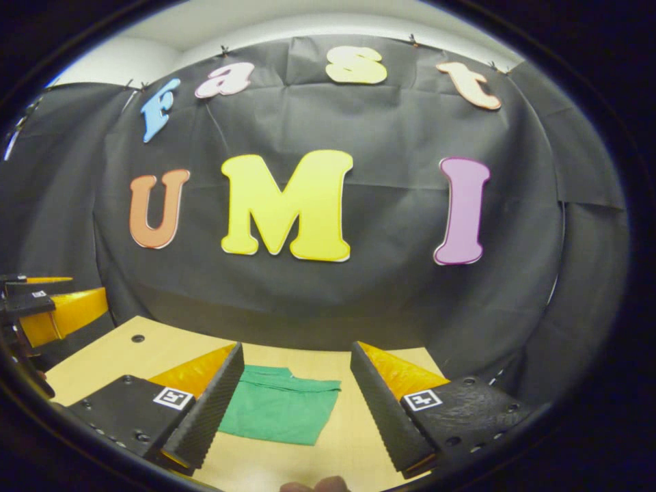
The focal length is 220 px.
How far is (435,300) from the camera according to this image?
55.2cm

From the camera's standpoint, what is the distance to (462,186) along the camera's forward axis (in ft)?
1.516

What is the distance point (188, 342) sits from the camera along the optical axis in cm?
55.2

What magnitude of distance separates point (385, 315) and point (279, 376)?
34.8 centimetres

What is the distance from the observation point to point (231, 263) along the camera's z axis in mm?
562

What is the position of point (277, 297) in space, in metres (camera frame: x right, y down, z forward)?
(-0.132, 0.157, 0.560)

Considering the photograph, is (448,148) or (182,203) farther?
(182,203)

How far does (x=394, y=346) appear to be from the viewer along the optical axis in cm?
62.4

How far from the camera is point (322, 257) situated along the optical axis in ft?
1.775

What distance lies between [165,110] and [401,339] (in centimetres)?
134.3

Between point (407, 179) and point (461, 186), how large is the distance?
0.148m

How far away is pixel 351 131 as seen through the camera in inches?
20.60

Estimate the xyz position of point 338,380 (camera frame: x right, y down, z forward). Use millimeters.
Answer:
(42, 406, 481)

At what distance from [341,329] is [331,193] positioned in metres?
0.425

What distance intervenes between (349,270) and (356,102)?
562 millimetres

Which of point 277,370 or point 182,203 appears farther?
point 182,203

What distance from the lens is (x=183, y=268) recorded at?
1.869 ft

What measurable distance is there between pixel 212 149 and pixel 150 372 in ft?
2.565

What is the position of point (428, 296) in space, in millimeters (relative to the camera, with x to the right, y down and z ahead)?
(282, 153, 548)

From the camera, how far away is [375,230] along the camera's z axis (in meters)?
0.524
